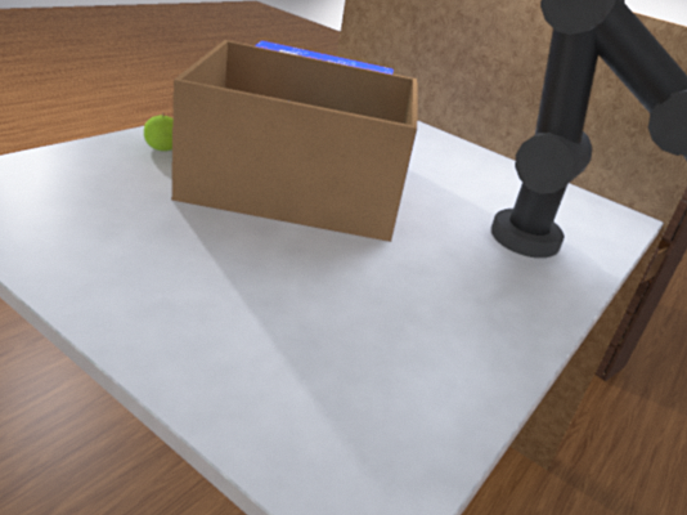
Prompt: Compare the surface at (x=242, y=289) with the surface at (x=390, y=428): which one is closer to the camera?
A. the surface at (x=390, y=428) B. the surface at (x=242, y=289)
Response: A

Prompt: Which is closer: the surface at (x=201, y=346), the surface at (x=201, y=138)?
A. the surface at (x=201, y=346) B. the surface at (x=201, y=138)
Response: A

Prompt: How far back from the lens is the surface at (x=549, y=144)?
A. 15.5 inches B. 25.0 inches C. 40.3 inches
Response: C

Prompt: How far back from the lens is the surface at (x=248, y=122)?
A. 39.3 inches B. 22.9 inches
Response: A

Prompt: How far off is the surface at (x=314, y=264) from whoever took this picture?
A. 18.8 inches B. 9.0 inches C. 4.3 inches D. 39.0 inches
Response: D

